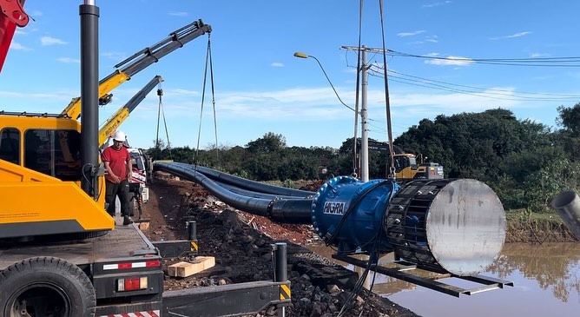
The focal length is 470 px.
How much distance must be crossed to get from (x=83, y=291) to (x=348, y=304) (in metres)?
4.04

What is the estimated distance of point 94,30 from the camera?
5.64 metres

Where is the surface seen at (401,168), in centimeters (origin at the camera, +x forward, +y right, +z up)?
(2838, 668, -57)

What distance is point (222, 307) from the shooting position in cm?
529

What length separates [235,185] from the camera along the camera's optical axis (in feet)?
61.4

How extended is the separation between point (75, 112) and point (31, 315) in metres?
7.84

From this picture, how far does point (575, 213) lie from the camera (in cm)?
422

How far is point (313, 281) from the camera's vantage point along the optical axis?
8.69 m

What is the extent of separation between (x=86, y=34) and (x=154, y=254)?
2718mm

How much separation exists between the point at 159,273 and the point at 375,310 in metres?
4.09

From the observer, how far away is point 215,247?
11555 mm

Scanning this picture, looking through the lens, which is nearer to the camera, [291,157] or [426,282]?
[426,282]

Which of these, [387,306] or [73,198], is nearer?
[73,198]

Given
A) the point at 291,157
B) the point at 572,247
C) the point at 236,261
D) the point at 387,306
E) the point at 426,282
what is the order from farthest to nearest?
the point at 291,157 → the point at 572,247 → the point at 236,261 → the point at 387,306 → the point at 426,282

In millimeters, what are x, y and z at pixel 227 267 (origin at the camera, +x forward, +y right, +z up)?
(9219, -1207, -2127)

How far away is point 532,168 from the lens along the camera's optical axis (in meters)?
28.2

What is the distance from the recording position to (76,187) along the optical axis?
16.6ft

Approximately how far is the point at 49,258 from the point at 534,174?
2508cm

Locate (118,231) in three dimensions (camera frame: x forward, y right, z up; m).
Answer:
(6.89, -2.49, -1.06)

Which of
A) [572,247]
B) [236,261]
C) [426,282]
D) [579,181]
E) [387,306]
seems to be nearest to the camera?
[426,282]

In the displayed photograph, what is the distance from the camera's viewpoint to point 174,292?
5.20 meters

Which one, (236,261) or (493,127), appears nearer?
(236,261)

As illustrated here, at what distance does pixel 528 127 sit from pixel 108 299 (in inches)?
2239
